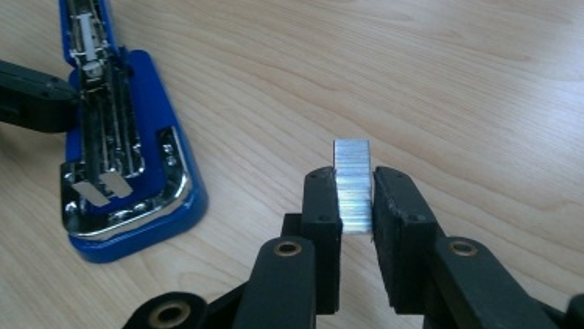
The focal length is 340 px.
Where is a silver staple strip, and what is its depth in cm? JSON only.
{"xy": [349, 150], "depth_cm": 9.7}
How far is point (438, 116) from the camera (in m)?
0.188
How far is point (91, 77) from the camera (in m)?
0.167
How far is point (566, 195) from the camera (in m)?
0.157
